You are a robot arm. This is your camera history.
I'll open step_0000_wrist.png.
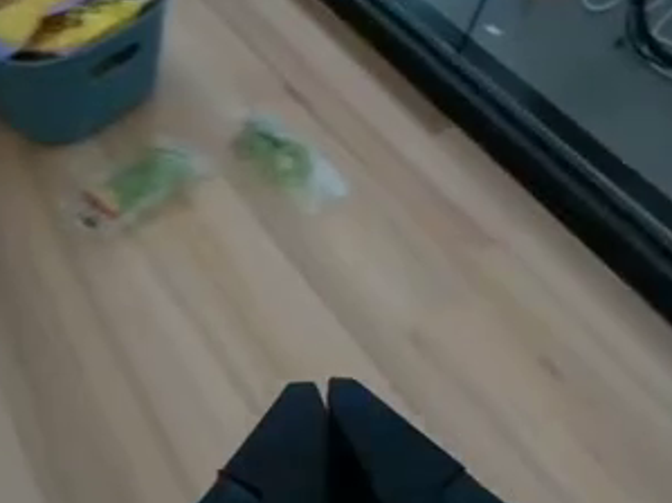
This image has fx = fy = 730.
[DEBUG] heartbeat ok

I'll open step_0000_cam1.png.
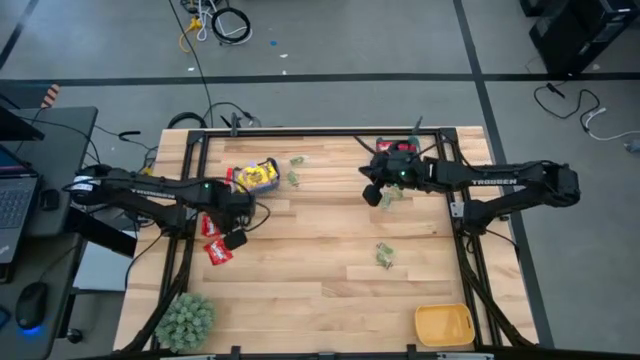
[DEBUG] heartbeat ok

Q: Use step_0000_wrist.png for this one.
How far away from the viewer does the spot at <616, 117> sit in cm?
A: 180.4 cm
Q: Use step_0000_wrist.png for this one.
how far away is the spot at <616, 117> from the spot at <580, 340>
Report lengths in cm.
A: 159.8 cm
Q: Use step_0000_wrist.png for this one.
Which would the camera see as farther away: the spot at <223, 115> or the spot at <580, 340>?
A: The spot at <223, 115>
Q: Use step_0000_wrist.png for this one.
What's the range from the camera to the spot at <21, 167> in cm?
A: 36.0 cm
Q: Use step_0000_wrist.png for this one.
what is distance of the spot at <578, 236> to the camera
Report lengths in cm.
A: 37.8 cm
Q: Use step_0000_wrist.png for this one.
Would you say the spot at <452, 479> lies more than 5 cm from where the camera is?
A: Yep
